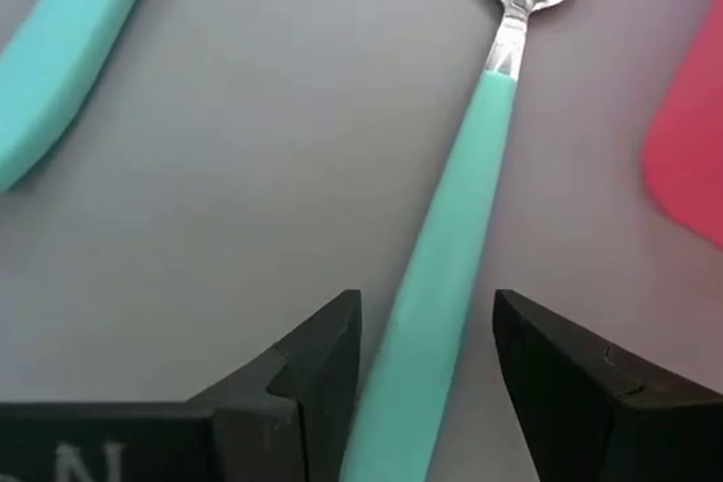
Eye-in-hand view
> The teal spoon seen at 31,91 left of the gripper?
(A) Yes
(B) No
A
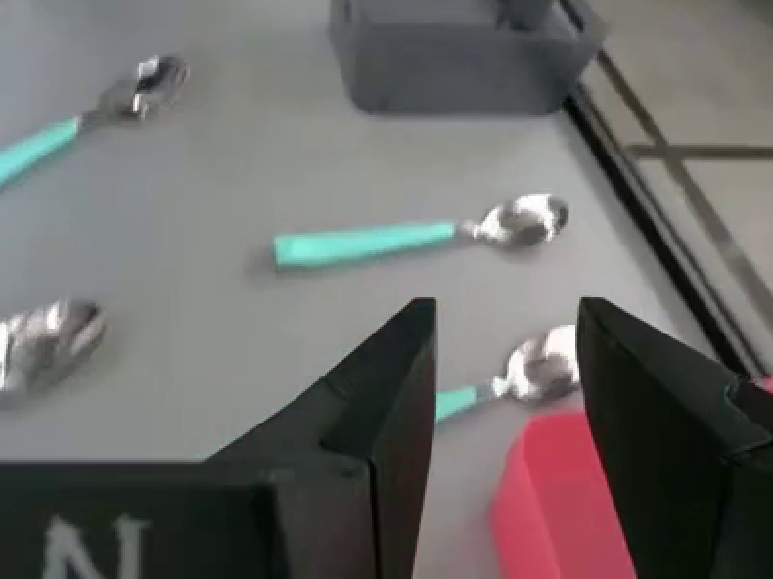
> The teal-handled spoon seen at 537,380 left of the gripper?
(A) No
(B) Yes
A
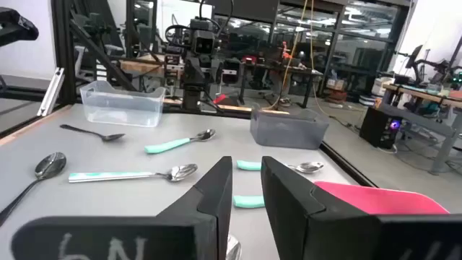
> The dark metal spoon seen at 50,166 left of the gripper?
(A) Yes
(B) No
A
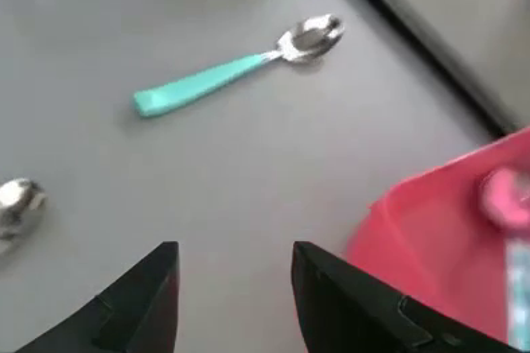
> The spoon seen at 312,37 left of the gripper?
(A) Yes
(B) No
B
